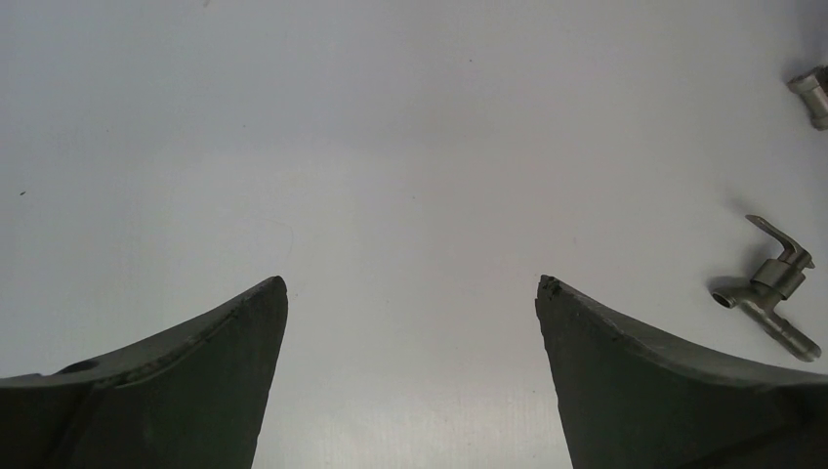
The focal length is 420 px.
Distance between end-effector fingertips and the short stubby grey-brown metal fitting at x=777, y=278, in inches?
About 15 in from the short stubby grey-brown metal fitting at x=777, y=278.
